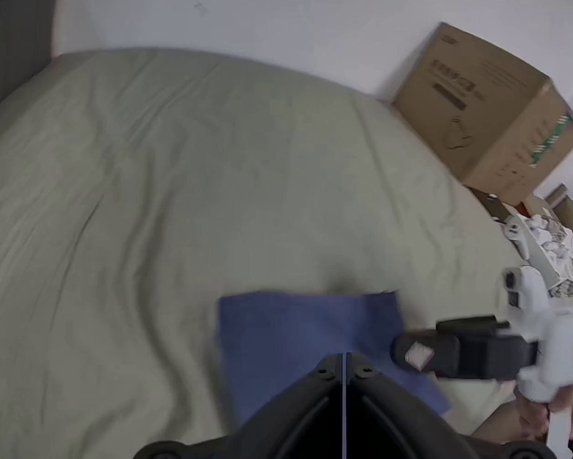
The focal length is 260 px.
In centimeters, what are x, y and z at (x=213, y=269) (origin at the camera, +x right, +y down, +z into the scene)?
(-8.2, 4.3, 28.5)

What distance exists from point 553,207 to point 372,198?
1651 mm

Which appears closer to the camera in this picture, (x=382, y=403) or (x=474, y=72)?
(x=382, y=403)

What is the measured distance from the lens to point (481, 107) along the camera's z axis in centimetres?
66.1

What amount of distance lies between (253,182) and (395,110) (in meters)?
0.979

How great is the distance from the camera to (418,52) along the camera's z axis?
917mm

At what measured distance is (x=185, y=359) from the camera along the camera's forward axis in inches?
8.38

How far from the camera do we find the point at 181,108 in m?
0.492

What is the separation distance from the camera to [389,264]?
14.63 inches

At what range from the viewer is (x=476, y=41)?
64.3cm

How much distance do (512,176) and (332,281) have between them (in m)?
0.952

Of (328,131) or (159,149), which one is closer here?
(159,149)

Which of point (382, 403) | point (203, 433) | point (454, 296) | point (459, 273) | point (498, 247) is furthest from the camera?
point (498, 247)

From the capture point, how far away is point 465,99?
72.6 centimetres

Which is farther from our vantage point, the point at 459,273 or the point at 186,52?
the point at 186,52

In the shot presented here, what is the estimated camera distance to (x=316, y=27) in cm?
82.7

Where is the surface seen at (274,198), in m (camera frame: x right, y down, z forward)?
(-0.019, -0.046, 0.392)

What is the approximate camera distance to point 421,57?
0.928 m

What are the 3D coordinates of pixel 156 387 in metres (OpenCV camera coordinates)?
(-0.121, 0.132, 0.187)

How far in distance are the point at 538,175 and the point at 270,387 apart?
1.258m

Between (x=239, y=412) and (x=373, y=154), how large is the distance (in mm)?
605

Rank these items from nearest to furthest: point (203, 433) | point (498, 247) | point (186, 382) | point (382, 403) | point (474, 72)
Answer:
point (382, 403) → point (203, 433) → point (186, 382) → point (498, 247) → point (474, 72)

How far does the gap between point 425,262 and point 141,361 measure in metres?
0.432
